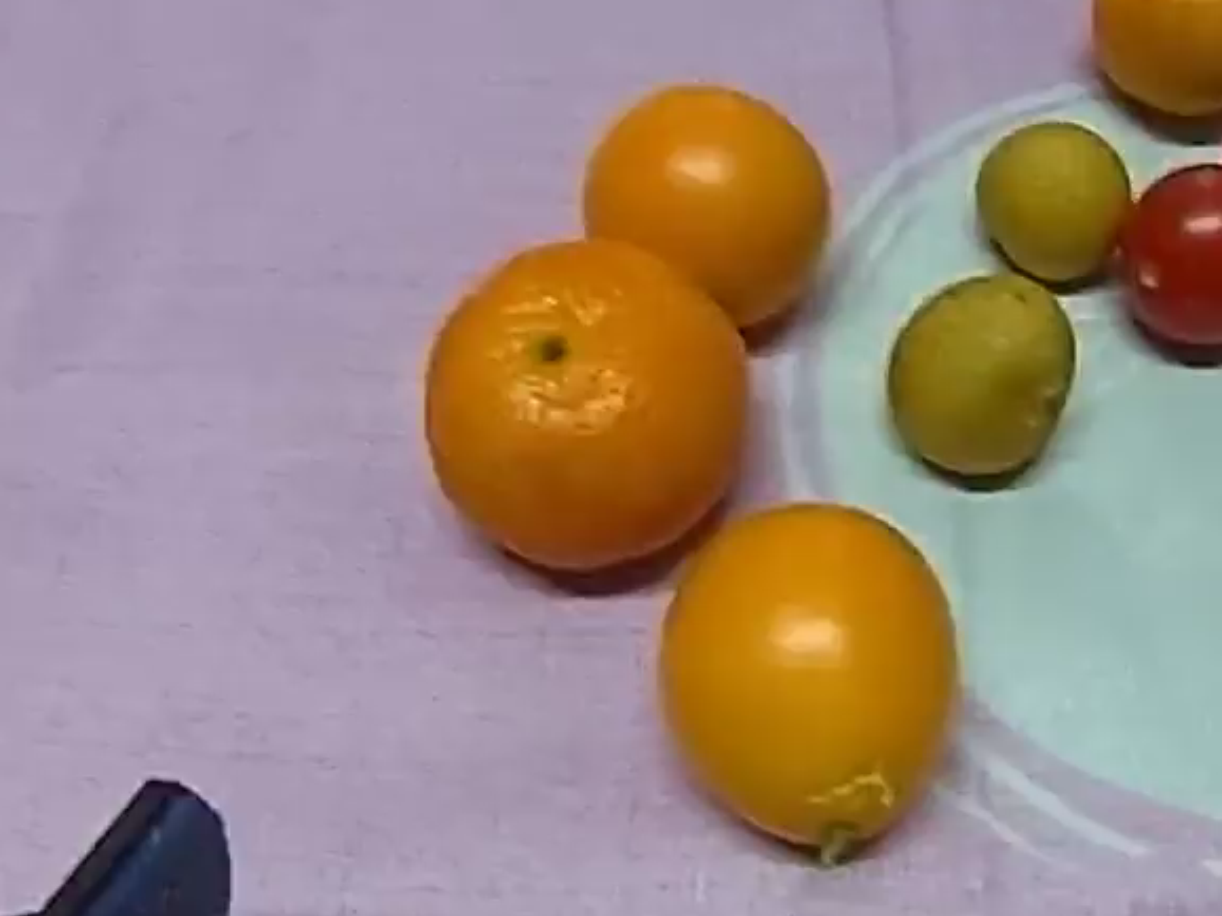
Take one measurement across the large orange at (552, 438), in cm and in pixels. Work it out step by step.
True span ≈ 4.2 cm
Endpoints: (471, 520), (700, 291)
Span in pixels = sqrt((700 - 471)^2 + (520 - 291)^2) = 324 px
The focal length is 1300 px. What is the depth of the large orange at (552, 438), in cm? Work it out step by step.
Depth = focal length * true span / span in pixels = 1300 * 4.2 / 324 = 16.9 cm
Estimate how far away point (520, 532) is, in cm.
16.5
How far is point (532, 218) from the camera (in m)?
0.22
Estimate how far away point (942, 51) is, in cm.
25.0
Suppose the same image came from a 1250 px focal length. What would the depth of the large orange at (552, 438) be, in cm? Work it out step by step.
Depth = focal length * true span / span in pixels = 1250 * 4.2 / 324 = 16.2 cm
